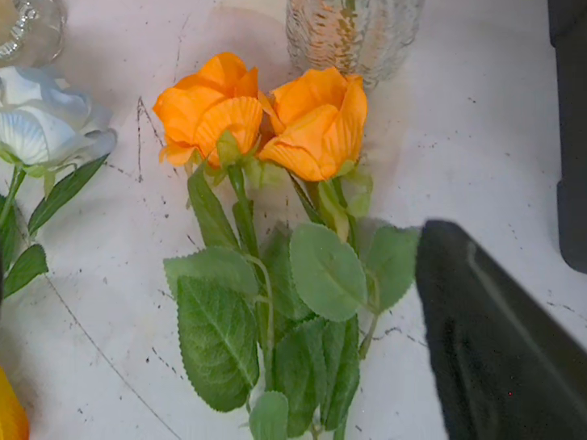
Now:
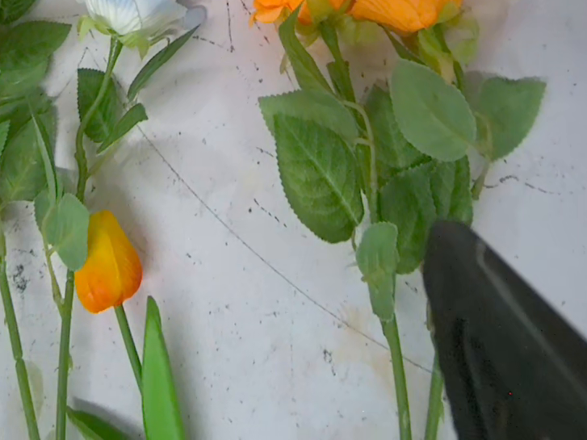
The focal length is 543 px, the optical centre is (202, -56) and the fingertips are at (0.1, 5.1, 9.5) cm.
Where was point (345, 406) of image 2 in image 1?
out of view
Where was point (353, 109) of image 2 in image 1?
[254, 264]
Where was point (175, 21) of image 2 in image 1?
[83, 148]
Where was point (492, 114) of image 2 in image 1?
[381, 265]
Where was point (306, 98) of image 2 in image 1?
[210, 256]
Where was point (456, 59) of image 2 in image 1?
[351, 213]
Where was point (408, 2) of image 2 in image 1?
[311, 155]
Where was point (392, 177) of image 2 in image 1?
[287, 331]
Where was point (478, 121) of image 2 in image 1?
[368, 278]
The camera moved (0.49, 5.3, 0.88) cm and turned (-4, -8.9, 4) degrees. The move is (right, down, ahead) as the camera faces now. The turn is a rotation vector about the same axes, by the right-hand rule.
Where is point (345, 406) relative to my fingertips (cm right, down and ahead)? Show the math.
Same point in image 1: out of view, so can't triangulate
Depth ~ 25.3 cm
Right of the camera ~ 6.7 cm
Down from the camera ~ 20.1 cm
From the fingertips = (right, down, depth) - fingertips = (6.7, 20.1, 25.3) - (0.1, 5.1, 9.5) = (6.6, 15.0, 15.8) cm
Would closing now pinch that exact spot? no
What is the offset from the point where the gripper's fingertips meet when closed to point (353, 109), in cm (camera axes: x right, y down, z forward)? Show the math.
Same point in image 1: (254, 264)
Lens distortion: small, but non-square pixels can throw off triangulation
Depth ~ 27.5 cm
Right of the camera ~ 7.6 cm
Down from the camera ~ 7.8 cm
From the fingertips = (right, down, depth) - fingertips = (7.6, 7.8, 27.5) - (0.1, 5.1, 9.5) = (7.5, 2.7, 18.0) cm
Would closing now pinch that exact spot? no
